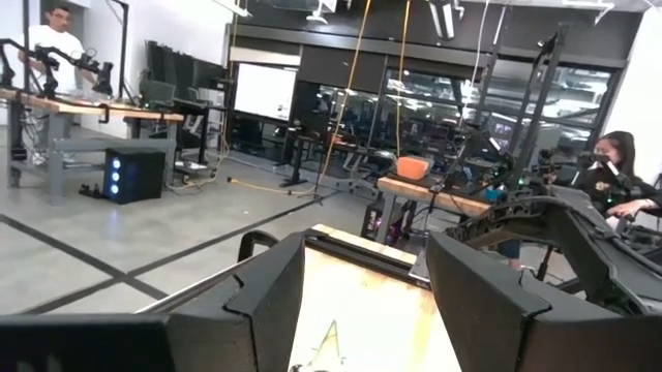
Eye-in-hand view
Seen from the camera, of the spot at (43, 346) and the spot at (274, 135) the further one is the spot at (274, 135).
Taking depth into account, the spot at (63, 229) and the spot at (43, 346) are 3.02m apart.
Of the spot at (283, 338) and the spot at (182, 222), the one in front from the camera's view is the spot at (283, 338).
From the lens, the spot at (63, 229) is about 2.37m away.
